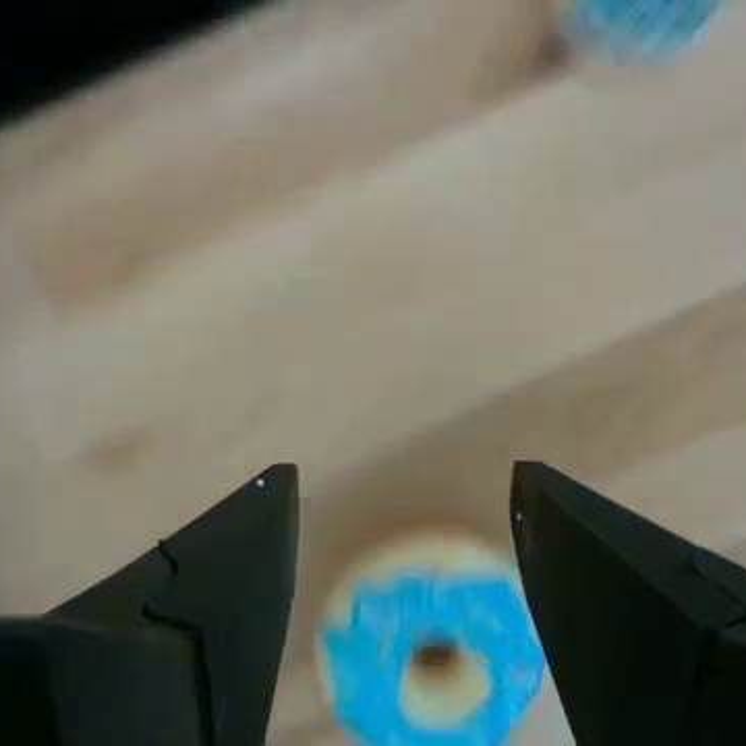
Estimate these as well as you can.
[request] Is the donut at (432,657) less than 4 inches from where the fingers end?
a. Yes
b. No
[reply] b.
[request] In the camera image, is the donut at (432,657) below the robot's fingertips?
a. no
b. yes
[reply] b.
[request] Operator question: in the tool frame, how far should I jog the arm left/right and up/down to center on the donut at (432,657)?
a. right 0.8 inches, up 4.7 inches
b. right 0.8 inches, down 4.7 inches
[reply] b.
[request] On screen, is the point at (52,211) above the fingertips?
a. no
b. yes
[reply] b.
